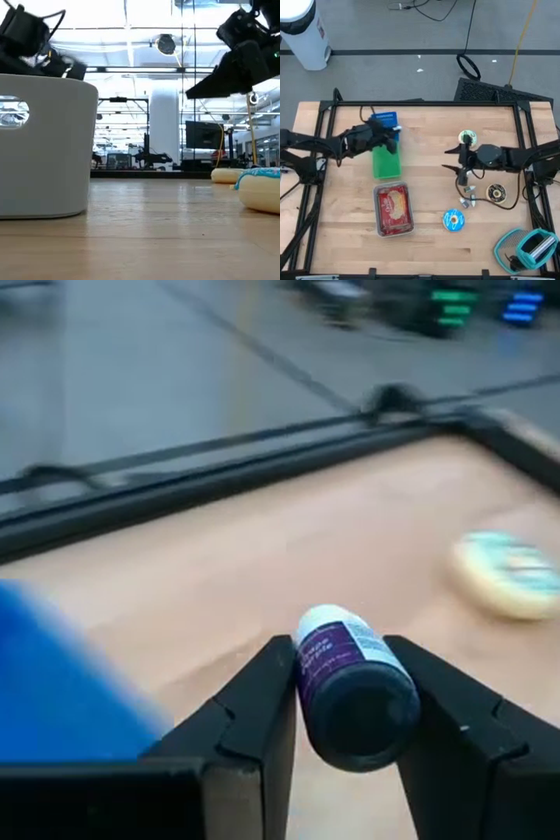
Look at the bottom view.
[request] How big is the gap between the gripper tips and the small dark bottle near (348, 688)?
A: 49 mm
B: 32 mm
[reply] B
